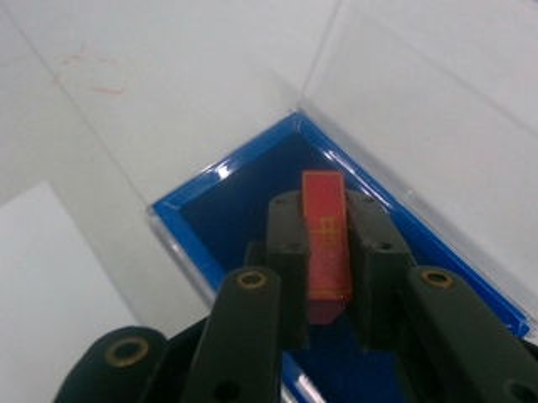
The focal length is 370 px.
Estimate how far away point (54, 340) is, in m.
0.14
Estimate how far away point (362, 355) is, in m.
0.13
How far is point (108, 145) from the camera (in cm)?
18.9
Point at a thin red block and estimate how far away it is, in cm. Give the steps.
Pixel: (328, 244)
Edge pixels: (322, 171), (332, 320)
Apparent size = √((332 - 322)² + (320 - 171)²) = 149 px
Real size ≈ 3.9 cm
Distance from the camera = focal length × real size / apparent size = 370 × 3.9 / 149 = 9.7 cm
